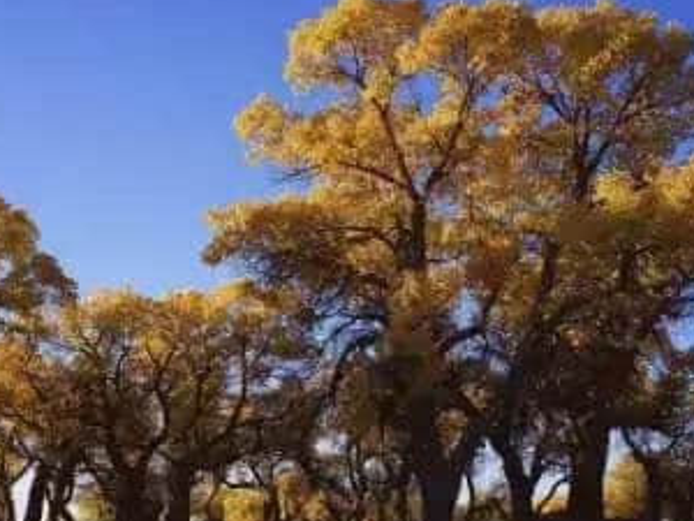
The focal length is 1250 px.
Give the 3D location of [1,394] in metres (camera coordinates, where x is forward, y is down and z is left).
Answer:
(48.06, 5.24, 13.51)

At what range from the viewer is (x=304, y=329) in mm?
27381

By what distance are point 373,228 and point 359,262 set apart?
42.7 inches

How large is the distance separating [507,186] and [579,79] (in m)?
2.90

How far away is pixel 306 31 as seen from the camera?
27.5m

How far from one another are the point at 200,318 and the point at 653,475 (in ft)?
59.2

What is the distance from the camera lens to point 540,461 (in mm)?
40172

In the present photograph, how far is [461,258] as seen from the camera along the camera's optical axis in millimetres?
28274

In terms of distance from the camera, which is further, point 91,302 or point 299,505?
point 299,505

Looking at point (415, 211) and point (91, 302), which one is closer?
point (415, 211)

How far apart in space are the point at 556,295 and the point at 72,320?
85.5ft

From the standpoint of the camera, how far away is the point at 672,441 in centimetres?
4771

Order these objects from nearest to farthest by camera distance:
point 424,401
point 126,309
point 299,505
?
point 424,401
point 126,309
point 299,505

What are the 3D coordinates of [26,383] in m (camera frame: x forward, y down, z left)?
(49.04, 4.87, 12.75)

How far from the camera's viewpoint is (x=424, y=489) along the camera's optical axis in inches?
1029

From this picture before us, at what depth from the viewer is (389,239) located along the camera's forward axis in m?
27.6

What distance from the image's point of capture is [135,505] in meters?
48.4

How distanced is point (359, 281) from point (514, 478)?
930 centimetres

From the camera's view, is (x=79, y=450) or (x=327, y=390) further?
(x=79, y=450)

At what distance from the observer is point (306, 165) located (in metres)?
27.9

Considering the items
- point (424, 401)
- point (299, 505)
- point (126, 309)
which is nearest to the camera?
point (424, 401)

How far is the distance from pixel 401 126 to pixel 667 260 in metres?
6.33

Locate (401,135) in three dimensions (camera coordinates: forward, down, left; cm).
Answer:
(2776, -273, -118)
